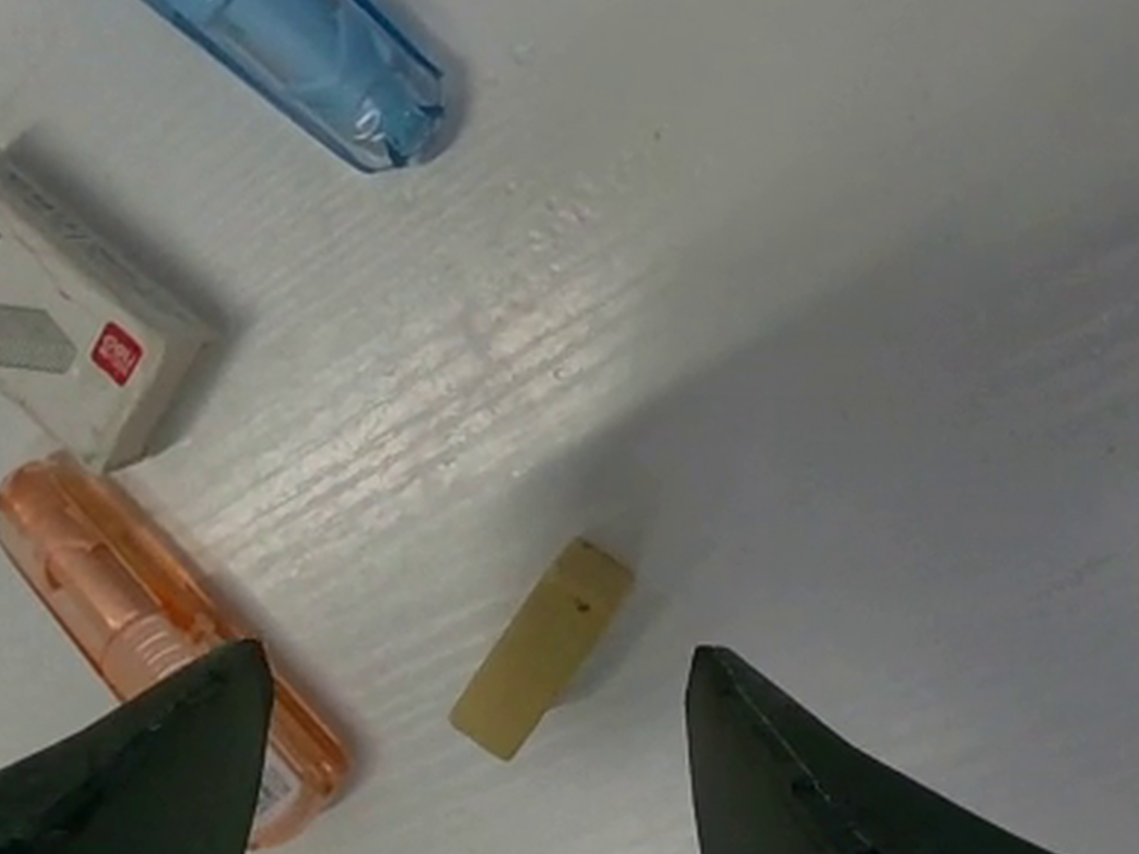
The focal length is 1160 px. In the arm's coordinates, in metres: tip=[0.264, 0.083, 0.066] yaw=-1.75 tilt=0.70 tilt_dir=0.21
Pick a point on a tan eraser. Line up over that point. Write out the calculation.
Tan eraser: pixel (554, 631)
Spot straight below the gripper: (546, 603)
Error right in the image ≈ 0.002 m
Error up in the image ≈ -0.005 m
Image right, in the arm's axes = (cos(yaw), sin(yaw)) = (cos(-1.75), sin(-1.75)) = (-0.178, -0.984)
Image up, in the arm's axes = (-sin(yaw), cos(yaw)) = (0.984, -0.178)
Move = error right · image right + error up · image up = 0.002 · (-0.178, -0.984) + (-0.005) · (0.984, -0.178) = (-0.005, -0.001) m
Goal = tip + move = (0.264, 0.083) + (-0.005, -0.001) = (0.259, 0.082) m
Length of the move = √((-0.005)² + (-0.001)²) = 0.005 m
Lined up already (within 0.02 m)? 0.005 < 0.02, so yes
